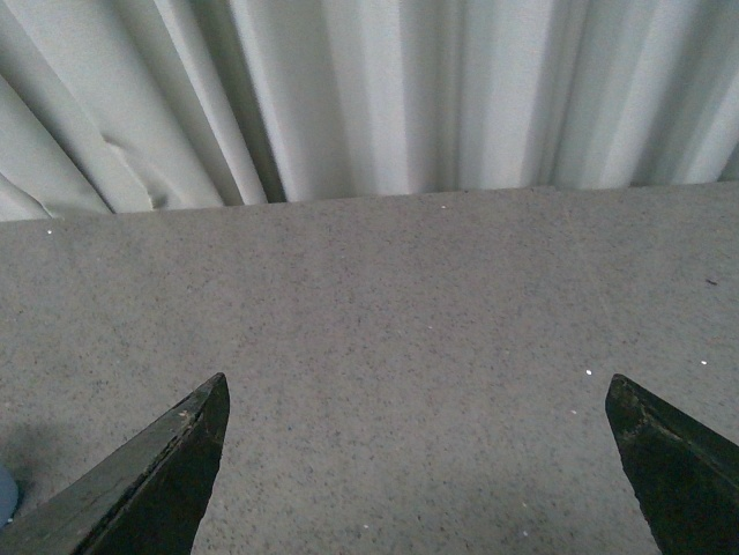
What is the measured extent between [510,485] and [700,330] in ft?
0.716

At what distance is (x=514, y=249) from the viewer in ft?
1.557

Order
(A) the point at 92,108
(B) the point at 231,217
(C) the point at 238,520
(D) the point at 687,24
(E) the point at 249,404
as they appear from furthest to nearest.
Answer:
(B) the point at 231,217 > (A) the point at 92,108 > (D) the point at 687,24 > (E) the point at 249,404 > (C) the point at 238,520

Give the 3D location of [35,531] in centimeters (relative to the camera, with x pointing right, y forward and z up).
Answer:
(-4.3, 5.9, -3.2)

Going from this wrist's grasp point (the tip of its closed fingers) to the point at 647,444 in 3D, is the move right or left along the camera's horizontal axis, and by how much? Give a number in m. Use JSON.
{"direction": "right", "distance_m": 0.044}

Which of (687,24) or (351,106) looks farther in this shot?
(351,106)

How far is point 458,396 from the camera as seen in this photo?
366 mm

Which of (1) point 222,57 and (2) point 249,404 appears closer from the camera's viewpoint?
(2) point 249,404

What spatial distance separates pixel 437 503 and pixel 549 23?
41.9 cm

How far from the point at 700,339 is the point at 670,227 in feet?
0.480

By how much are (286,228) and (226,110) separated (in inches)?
5.59

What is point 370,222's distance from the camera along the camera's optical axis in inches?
20.82

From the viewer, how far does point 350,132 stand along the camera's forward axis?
55.6 centimetres

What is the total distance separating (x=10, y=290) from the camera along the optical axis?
512 mm

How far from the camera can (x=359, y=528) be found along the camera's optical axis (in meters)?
0.307

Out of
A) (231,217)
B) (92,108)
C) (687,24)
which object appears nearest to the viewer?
(687,24)

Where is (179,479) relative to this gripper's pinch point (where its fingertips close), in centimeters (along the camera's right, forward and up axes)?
(-4.0, -2.2, -1.1)

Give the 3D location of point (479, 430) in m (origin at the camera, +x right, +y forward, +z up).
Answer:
(0.082, 0.344, -0.111)

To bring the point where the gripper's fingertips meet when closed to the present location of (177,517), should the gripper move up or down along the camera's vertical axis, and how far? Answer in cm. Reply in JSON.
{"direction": "down", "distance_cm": 1.8}

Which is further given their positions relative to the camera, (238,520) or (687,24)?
(687,24)

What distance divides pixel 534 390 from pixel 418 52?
33.9cm

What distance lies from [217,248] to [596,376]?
405 mm

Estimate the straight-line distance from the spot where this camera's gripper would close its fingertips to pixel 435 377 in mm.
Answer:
289

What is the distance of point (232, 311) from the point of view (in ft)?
1.491

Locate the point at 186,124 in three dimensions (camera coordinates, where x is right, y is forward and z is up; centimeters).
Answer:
(-20.9, 52.0, 18.0)

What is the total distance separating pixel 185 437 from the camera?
0.257ft

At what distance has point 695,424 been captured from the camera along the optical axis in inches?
3.19
